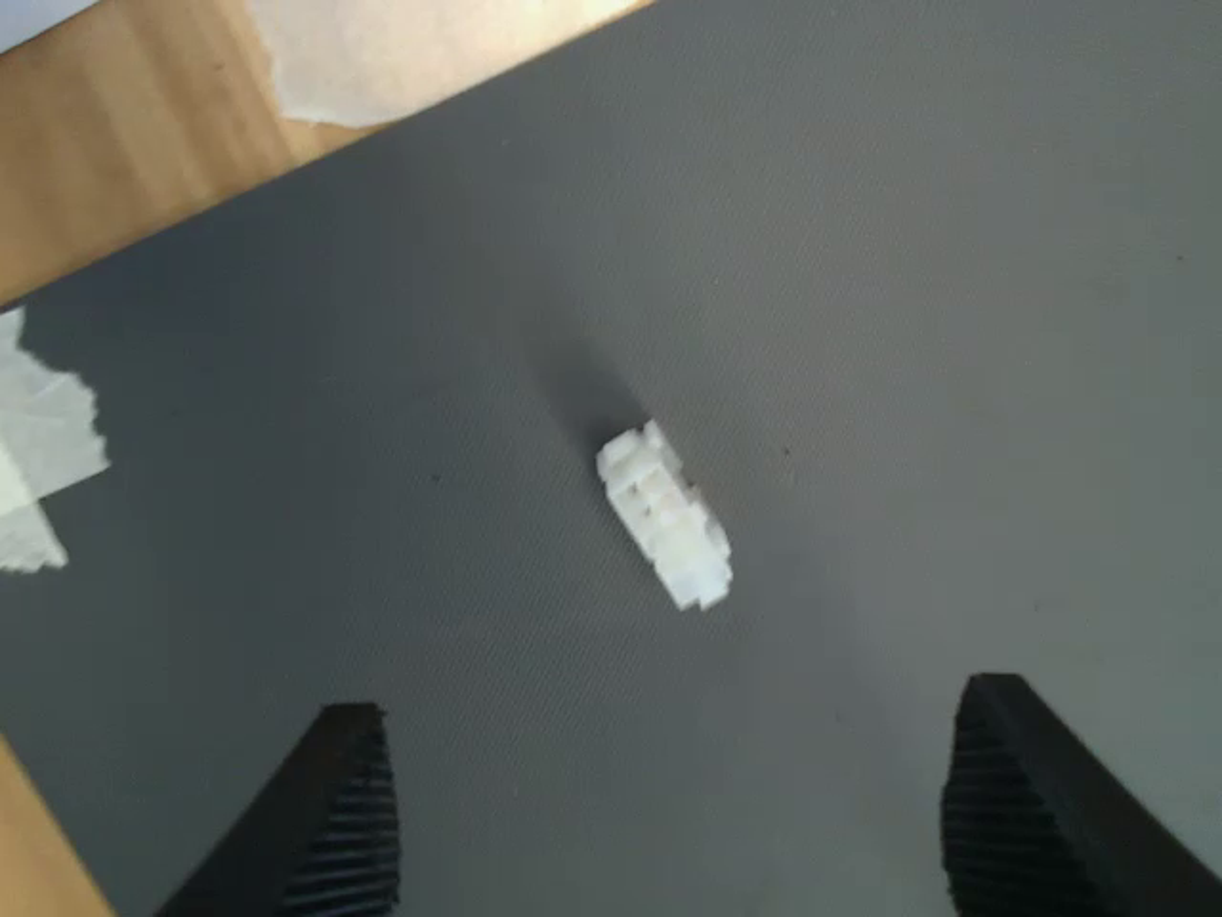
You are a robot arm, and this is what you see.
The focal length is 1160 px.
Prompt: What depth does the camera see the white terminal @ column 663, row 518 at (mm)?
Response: roughly 191 mm

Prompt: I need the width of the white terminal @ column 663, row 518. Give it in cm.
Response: roughly 1.4 cm

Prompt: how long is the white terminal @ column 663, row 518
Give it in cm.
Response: roughly 3.2 cm

